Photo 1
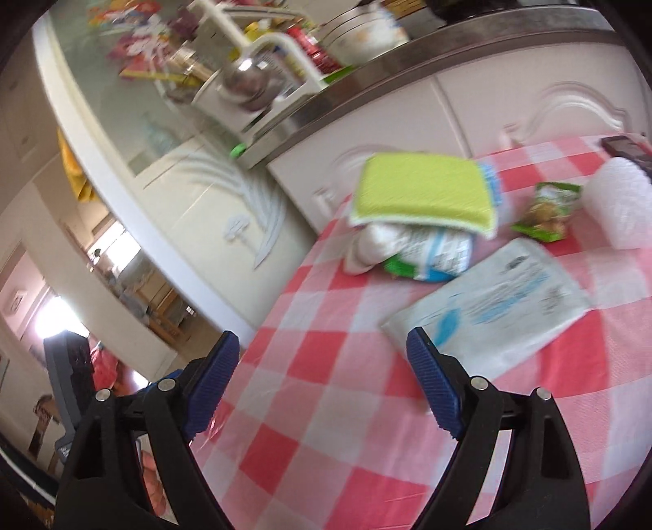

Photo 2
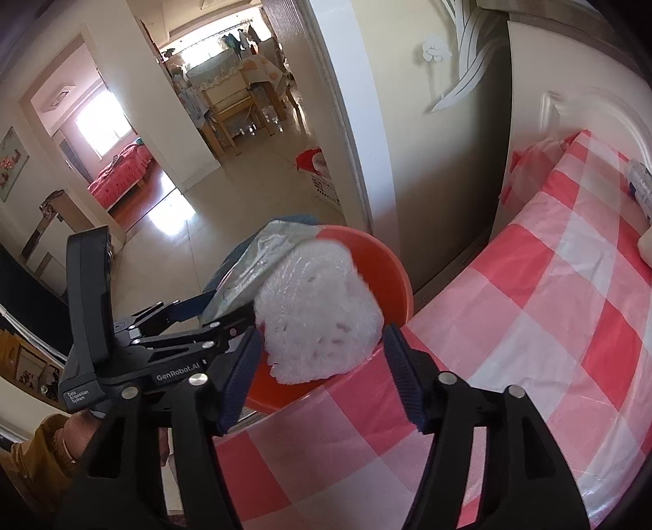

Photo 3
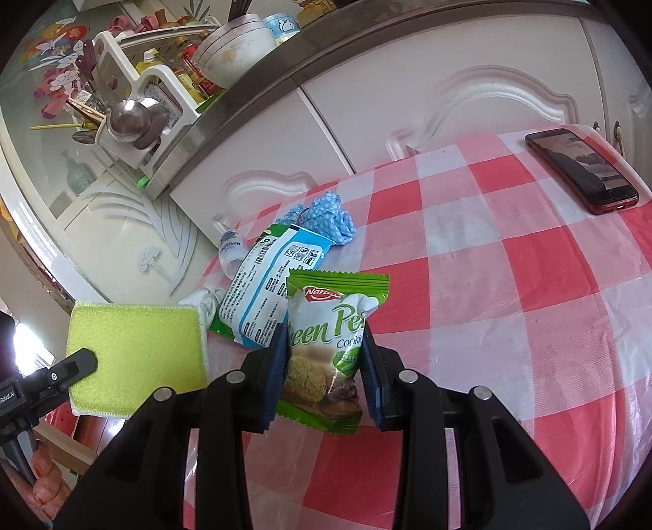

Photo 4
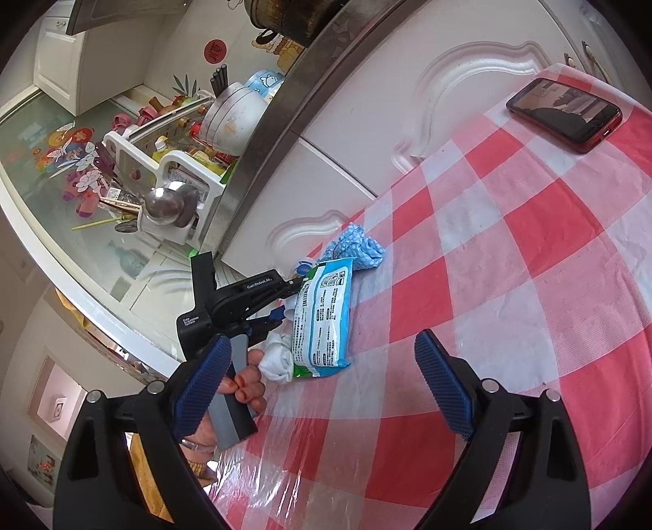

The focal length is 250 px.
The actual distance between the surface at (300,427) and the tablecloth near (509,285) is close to 8.1in.
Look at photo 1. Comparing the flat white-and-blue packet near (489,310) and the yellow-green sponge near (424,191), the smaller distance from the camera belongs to the flat white-and-blue packet.
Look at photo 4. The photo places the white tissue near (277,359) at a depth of 9.2in.
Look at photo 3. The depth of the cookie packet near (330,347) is 4.0in.
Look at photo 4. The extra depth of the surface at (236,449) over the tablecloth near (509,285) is 6.3in.
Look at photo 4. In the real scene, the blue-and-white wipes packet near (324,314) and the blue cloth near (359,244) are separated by 2.9in, point to point.
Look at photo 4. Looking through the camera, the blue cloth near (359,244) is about 9.4in away.
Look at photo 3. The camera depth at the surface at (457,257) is 5.9in.
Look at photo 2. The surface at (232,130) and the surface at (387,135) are 85.4in apart.
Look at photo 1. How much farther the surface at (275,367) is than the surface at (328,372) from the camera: 1.8in.
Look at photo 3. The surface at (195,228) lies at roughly 24.3in from the camera.
